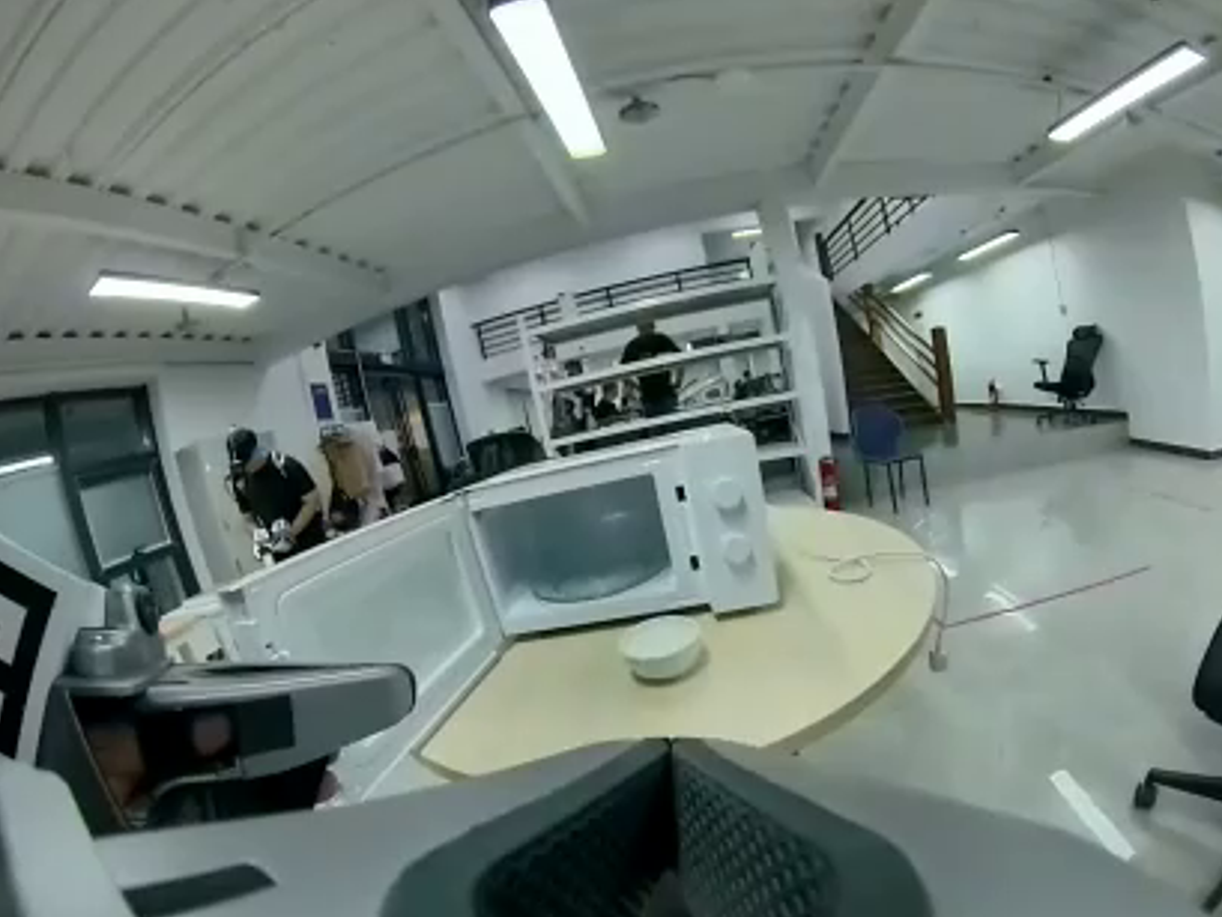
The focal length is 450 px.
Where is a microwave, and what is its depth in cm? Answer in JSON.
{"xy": [625, 533], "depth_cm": 75.6}
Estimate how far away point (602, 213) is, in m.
3.345
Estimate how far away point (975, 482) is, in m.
3.501
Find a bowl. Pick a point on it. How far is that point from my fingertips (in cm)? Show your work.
Where the fingertips would meet: pixel (646, 732), depth ≈ 10.7 cm
Bowl: pixel (664, 649), depth ≈ 51.4 cm
Ahead = object depth - fingertip depth = 51.4 - 10.7 = 40.7 cm
Right of the fingertips ≈ -0.5 cm
Down from the fingertips ≈ 9.8 cm
Distance = sqrt(ahead^2 + right^2 + down^2) = sqrt(40.7^2 + (-0.5)^2 + 9.8^2) = 41.9 cm
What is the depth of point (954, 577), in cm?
210.6
